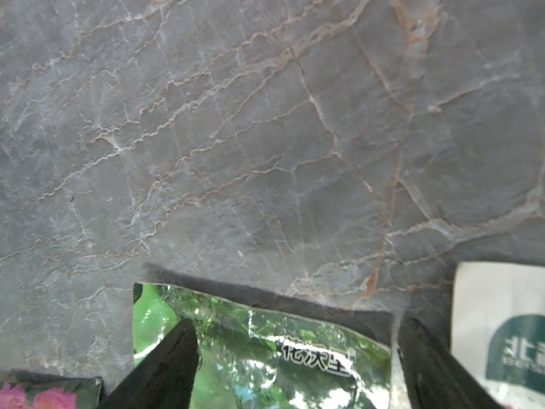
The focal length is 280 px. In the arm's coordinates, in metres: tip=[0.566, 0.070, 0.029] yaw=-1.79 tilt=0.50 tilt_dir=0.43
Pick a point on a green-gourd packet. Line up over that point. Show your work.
Green-gourd packet: at (284, 368)
Spot straight below the gripper: (313, 310)
Offset right in the image ≈ -0.011 m
Offset up in the image ≈ -0.025 m
Image right, in the arm's axes = (cos(yaw), sin(yaw)) = (cos(-1.79), sin(-1.79)) = (-0.217, -0.976)
Image up, in the arm's axes = (-sin(yaw), cos(yaw)) = (0.976, -0.217)
Move = offset right * image right + offset up * image up = -0.011 * (-0.217, -0.976) + (-0.025) * (0.976, -0.217) = (-0.022, 0.016) m
Target = tip + move = (0.566, 0.070) + (-0.022, 0.016) = (0.544, 0.086) m
Length of the move = sqrt((-0.022)^2 + 0.016^2) = 0.027 m
Already lined up (within 0.02 m)? 0.027 >= 0.02, so no
